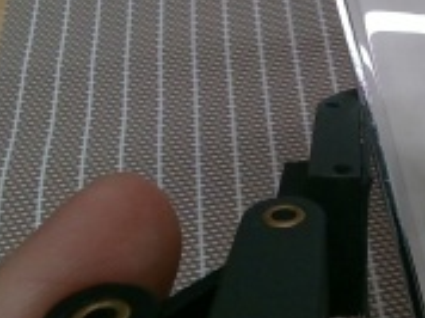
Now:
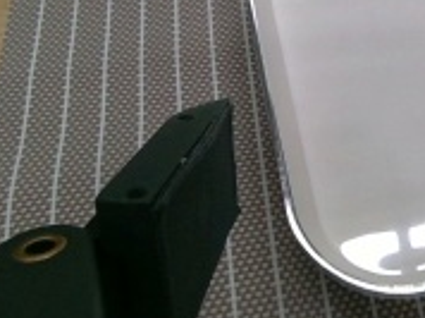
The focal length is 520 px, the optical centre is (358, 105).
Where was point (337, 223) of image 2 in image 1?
hidden
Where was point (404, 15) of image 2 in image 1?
hidden
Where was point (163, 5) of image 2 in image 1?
[149, 6]
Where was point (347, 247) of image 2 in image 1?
hidden
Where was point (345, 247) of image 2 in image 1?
hidden
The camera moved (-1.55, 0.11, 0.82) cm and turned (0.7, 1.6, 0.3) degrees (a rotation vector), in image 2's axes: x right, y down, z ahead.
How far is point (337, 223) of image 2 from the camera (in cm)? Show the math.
Same point in image 1: hidden, so can't triangulate
Depth ≈ 15.7 cm
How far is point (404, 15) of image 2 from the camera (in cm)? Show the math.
Same point in image 1: hidden, so can't triangulate
Depth ≈ 20.2 cm
